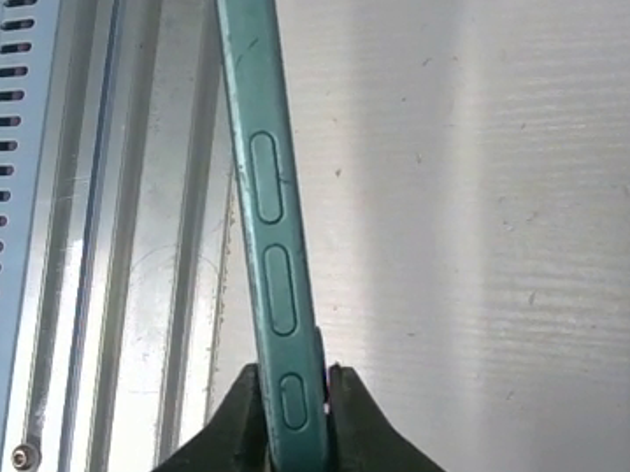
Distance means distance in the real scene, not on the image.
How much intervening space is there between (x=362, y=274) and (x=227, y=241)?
5.5 cm

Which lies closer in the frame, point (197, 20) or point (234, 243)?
point (234, 243)

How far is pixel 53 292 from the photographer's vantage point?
0.307 metres

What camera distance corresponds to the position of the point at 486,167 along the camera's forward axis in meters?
0.260

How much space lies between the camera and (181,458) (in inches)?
3.72

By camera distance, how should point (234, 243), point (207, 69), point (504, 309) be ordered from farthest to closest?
1. point (207, 69)
2. point (234, 243)
3. point (504, 309)

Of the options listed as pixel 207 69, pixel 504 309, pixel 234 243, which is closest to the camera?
pixel 504 309

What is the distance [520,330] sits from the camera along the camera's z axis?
0.807 ft

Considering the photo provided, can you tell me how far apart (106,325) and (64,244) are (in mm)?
39

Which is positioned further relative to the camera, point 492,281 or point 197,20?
point 197,20

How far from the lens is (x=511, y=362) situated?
24.5cm

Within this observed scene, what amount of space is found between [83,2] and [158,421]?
0.180 metres

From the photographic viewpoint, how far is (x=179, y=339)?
11.26 inches

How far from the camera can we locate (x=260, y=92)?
0.110 m

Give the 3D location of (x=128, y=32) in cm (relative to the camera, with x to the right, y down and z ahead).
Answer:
(-7.7, -8.4, 32.1)

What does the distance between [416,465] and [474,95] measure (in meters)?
0.194

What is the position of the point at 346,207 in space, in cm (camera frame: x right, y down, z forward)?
(1.1, -1.0, 27.3)

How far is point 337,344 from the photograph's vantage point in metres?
0.264

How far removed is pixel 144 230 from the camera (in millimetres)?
300

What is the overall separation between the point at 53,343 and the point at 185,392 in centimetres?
6.3

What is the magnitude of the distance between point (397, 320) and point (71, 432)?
0.138m

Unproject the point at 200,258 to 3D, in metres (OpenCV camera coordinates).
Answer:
(-0.044, 0.009, 0.289)

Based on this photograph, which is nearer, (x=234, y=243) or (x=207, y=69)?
(x=234, y=243)
